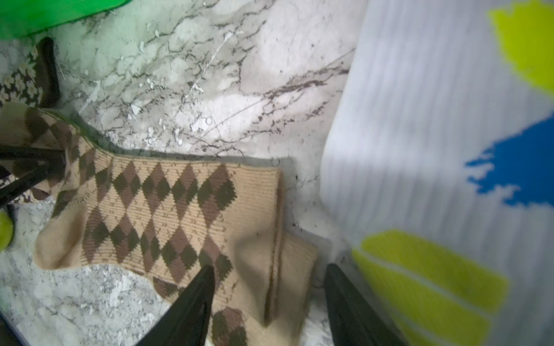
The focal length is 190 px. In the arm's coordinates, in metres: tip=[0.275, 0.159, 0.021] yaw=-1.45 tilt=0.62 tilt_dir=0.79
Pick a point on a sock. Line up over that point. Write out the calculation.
Sock: at (162, 218)
Going straight down, the gripper lands at: (277, 270)
Gap right in the image ≈ -0.089 m
Gap up in the image ≈ 0.018 m
Image right, in the arm's axes = (cos(yaw), sin(yaw)) = (cos(-1.45), sin(-1.45)) = (0.121, -0.993)
Image up, in the arm's axes = (-sin(yaw), cos(yaw)) = (0.993, 0.121)
Move = gap right × image right + gap up × image up = -0.089 × (0.121, -0.993) + 0.018 × (0.993, 0.121) = (0.007, 0.091) m
New position = tip + move = (0.275, 0.159) + (0.007, 0.091) = (0.282, 0.250) m
Length of the move = √(0.007² + 0.091²) = 0.091 m
Lined up to begin with (within 0.02 m)? 0.091 ≥ 0.02, so no
